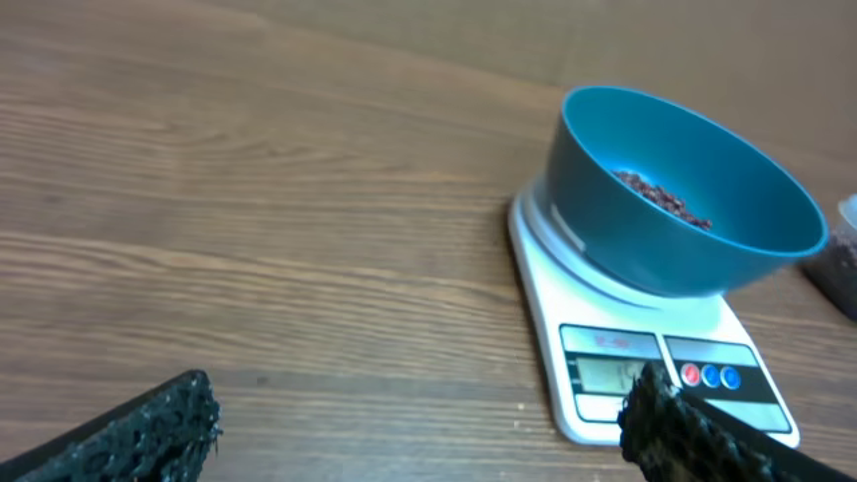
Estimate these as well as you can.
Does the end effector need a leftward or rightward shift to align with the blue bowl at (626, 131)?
Easy: right.
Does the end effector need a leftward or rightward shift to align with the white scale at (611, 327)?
Easy: right.
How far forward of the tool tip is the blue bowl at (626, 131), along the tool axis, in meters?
Close to 0.267 m.
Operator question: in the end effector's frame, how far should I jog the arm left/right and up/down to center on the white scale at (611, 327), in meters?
It's 0.110 m to the right and 0.089 m down in the gripper's frame.
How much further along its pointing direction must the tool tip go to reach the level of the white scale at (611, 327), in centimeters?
About 14.2 cm along the axis.
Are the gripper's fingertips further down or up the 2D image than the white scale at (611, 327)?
In the 2D image, the gripper's fingertips appear further down.
